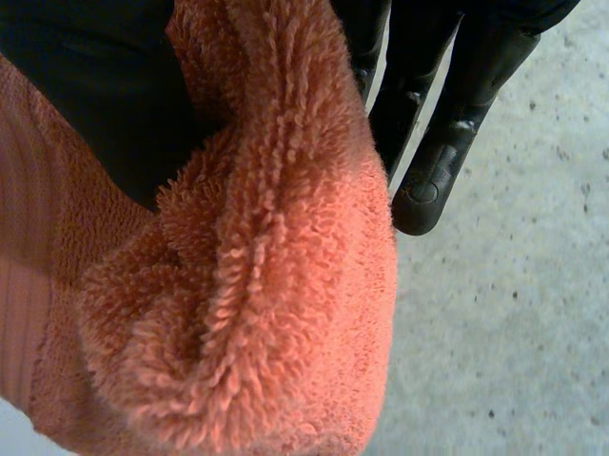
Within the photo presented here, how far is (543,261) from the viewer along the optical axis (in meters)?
0.43

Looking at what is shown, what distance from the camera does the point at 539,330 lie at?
0.41m

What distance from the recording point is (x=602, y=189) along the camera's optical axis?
450mm

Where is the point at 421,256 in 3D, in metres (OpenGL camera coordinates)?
(0.140, -0.036, -0.437)

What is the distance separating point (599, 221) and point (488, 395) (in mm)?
245

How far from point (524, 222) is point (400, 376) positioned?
0.23m

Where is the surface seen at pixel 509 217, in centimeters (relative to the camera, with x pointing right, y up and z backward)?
(24.9, 0.9, -44.6)

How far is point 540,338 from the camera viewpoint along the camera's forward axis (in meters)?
0.41

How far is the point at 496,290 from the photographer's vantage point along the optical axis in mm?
425

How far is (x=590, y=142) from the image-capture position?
465 millimetres

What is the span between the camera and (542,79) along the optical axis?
0.49m

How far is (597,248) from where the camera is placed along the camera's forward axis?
1.423 ft

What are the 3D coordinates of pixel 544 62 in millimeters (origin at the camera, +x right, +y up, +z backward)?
(325, 218, -495)

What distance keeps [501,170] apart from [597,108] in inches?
6.13

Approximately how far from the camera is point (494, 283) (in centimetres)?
42.7

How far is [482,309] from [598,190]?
0.686 feet

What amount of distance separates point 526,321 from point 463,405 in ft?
0.38

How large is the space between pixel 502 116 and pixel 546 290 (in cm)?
22.2
